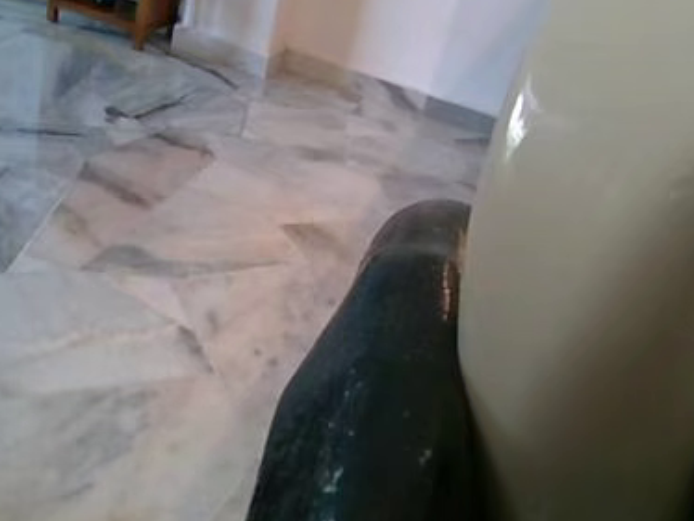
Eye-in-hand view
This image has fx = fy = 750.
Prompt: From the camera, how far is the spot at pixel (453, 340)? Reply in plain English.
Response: The z-distance from the camera to the spot at pixel (453, 340) is 6.4 centimetres.

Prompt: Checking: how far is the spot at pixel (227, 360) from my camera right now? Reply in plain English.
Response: The camera sees the spot at pixel (227, 360) at a depth of 124.8 centimetres.

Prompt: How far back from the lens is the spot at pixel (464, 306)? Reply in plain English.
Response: From where the picture was taken, the spot at pixel (464, 306) is about 6.1 centimetres away.

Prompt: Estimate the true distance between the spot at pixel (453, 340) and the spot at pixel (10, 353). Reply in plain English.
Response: The distance from the spot at pixel (453, 340) to the spot at pixel (10, 353) is 121.4 centimetres.

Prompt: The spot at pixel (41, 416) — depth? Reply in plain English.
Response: The distance from the camera to the spot at pixel (41, 416) is 107.4 centimetres.

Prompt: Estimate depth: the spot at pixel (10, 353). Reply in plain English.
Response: From where the picture was taken, the spot at pixel (10, 353) is about 116.5 centimetres away.

